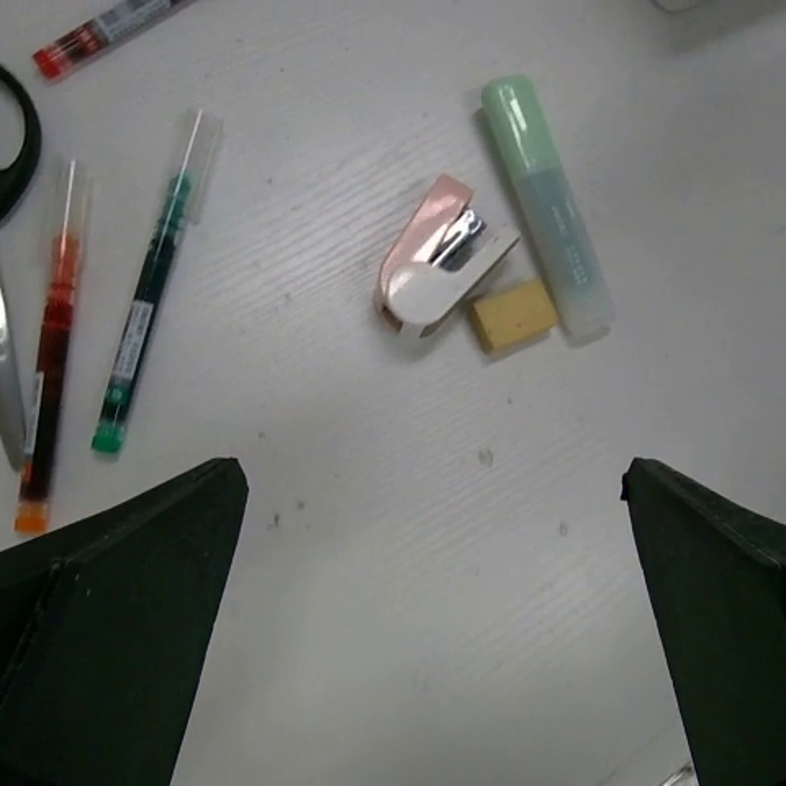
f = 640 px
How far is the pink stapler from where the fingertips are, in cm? 12.1 centimetres
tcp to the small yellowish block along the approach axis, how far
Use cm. 11.6 centimetres
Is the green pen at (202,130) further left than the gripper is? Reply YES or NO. YES
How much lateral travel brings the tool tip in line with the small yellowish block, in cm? right by 2.8 centimetres
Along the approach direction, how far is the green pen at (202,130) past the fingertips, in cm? 17.2 centimetres
